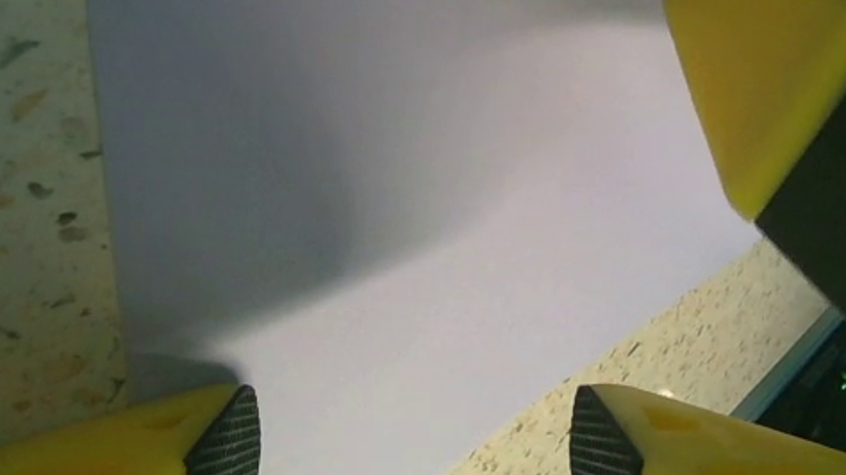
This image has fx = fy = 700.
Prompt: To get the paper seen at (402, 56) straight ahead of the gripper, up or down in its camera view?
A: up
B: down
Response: A

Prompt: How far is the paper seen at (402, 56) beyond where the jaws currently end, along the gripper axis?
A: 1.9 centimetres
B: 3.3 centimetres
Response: A

